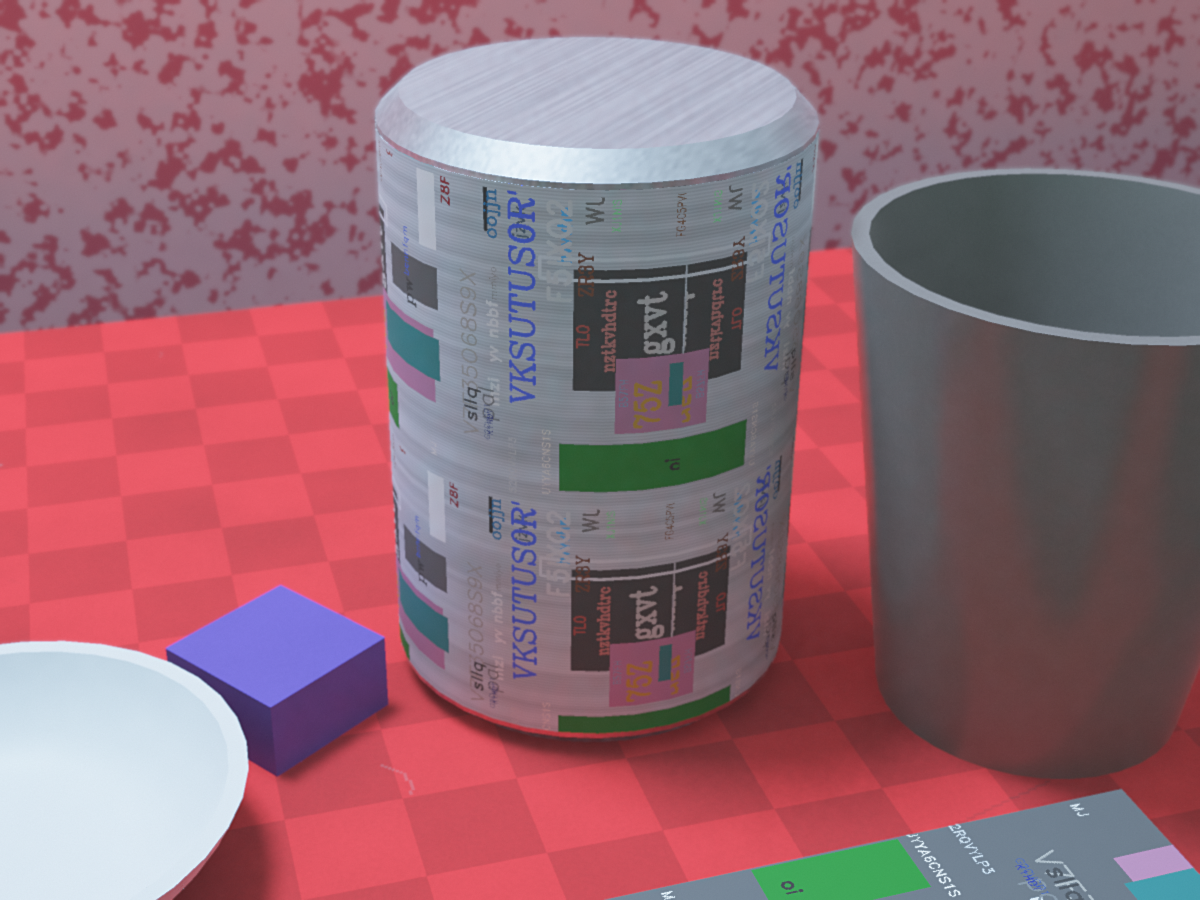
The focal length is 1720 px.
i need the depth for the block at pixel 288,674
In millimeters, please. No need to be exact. 299 millimeters.
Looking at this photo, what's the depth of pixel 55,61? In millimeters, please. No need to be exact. 513 millimeters.
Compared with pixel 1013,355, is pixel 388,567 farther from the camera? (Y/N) Y.
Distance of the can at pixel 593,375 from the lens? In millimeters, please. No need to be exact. 269 millimeters.
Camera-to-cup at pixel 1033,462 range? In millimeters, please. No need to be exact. 264 millimeters.
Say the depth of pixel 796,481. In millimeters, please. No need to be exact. 394 millimeters.
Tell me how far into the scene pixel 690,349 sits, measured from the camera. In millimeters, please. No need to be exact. 270 millimeters.
